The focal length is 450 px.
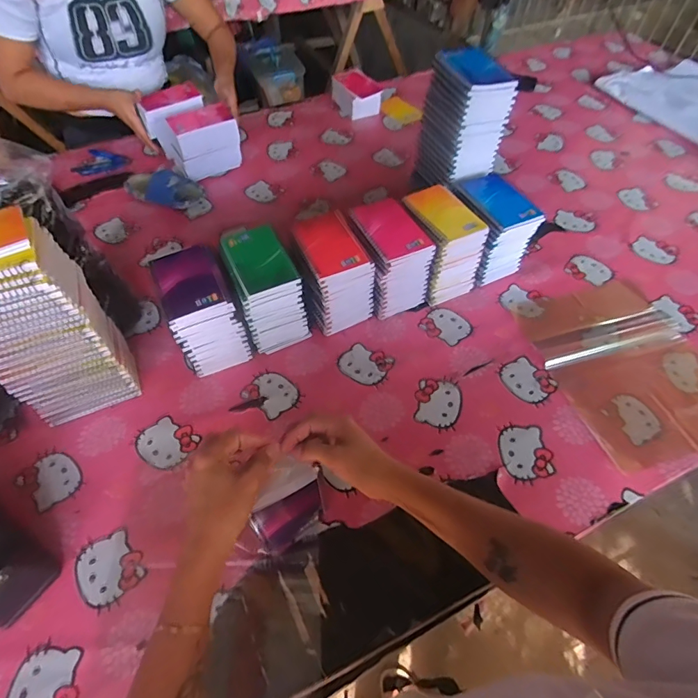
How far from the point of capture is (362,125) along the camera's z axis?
118.6 centimetres

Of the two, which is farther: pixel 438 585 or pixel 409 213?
pixel 409 213

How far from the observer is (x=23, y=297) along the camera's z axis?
0.495 meters

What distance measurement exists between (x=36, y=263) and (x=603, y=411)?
0.775 m

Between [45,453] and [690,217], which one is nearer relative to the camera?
[45,453]

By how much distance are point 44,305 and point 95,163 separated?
29.39 inches

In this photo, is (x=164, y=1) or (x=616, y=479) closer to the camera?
(x=616, y=479)

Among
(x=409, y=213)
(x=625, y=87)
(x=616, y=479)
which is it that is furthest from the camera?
(x=625, y=87)

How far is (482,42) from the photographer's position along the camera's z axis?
2250 millimetres

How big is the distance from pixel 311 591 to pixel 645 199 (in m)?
1.047

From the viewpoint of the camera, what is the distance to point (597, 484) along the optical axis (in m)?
0.618

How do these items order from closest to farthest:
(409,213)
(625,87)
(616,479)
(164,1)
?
(616,479) → (409,213) → (164,1) → (625,87)

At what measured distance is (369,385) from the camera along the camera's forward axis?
70.3 cm

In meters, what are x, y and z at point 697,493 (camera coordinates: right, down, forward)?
(1.255, 0.519, 1.603)

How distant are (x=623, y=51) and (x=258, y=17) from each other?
1.433 meters

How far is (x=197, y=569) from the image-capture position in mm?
378

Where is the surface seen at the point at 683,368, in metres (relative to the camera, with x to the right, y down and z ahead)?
(0.554, 0.032, 0.737)

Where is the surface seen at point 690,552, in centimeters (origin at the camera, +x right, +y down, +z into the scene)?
(116.5, 69.5, 152.2)

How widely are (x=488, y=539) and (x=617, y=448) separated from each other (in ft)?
1.103

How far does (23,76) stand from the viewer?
989mm

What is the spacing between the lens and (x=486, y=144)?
0.763 meters

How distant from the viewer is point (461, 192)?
0.781 meters

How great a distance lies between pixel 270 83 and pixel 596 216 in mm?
1908
